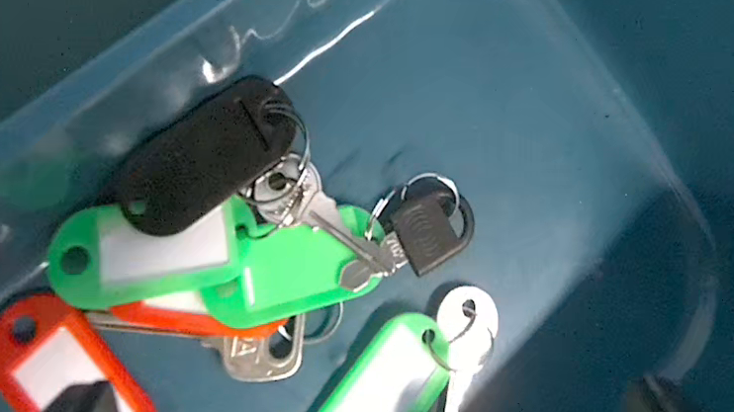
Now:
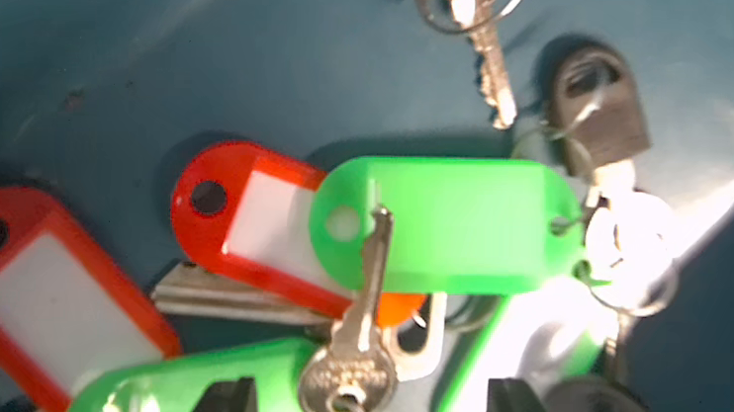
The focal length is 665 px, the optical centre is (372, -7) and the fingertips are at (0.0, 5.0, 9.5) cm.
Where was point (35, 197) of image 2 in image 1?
[57, 303]
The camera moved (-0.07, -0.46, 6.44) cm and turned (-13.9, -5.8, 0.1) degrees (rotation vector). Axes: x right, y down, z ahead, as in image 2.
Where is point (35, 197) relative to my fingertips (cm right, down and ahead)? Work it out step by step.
Same point in image 1: (57, 303)
Lens distortion: small
Corrected for the turn = (57, 303) rotated by (13.9, 5.8, -0.1) degrees = (156, 116)
Shift in x = 156 - 35 = 121 px
Pixels from centre = 156 - 372 = -216 px
Depth = (focal length · move right - pixels from centre · move ahead) / shift = (665 · (-0.07) - (-216) · 6.44) / 121 = (-46.55 - (-1391.04)) / 121 = 1344.49 / 121 = 11.1 cm
Right of the camera ≈ -5.6 cm
Down from the camera ≈ 3.2 cm
Offset = (right, down, depth) - fingertips = (-5.6, 3.2, 11.1) - (0.0, 5.0, 9.5) = (-5.6, -1.8, 1.6) cm
Is that point where the fingertips would close? no
